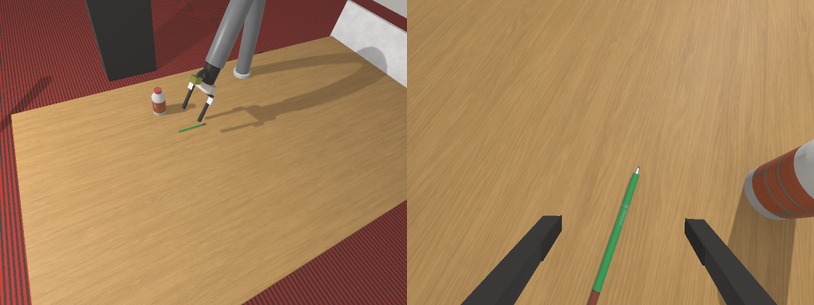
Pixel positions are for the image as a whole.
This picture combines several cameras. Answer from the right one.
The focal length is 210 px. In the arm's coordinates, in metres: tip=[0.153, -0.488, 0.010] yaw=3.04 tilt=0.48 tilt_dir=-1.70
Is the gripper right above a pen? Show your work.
Pen: at (612, 242)
Going straight down, the gripper lands at: (621, 227)
Error right in the image: about -0.008 m
Error up in the image: about -0.013 m
Image right, in the arm's axes = (cos(yaw), sin(yaw)) = (cos(3.04), sin(3.04)) = (-0.995, 0.101)
Image up, in the arm's axes = (-sin(yaw), cos(yaw)) = (-0.101, -0.995)
Move = error right * image right + error up * image up = -0.008 * (-0.995, 0.101) + (-0.013) * (-0.101, -0.995) = (0.009, 0.012) m
Target = tip + move = (0.153, -0.488) + (0.009, 0.012) = (0.162, -0.476) m
Length of the move = sqrt(0.009^2 + 0.012^2) = 0.015 m
Lined up (within 0.02 m)? 0.015 < 0.02, so yes
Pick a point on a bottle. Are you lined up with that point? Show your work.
Bottle: at (807, 181)
Going straight down, the gripper lands at: (621, 227)
Error right in the image: about 0.132 m
Error up in the image: about 0.033 m
Image right, in the arm's axes = (cos(yaw), sin(yaw)) = (cos(3.04), sin(3.04)) = (-0.995, 0.101)
Image up, in the arm's axes = (-sin(yaw), cos(yaw)) = (-0.101, -0.995)
Move = error right * image right + error up * image up = 0.132 * (-0.995, 0.101) + 0.033 * (-0.101, -0.995) = (-0.135, -0.020) m
Target = tip + move = (0.153, -0.488) + (-0.135, -0.020) = (0.018, -0.508) m
Length of the move = sqrt((-0.135)^2 + (-0.020)^2) = 0.136 m
Lined up (within 0.02 m)? 0.136 >= 0.02, so no
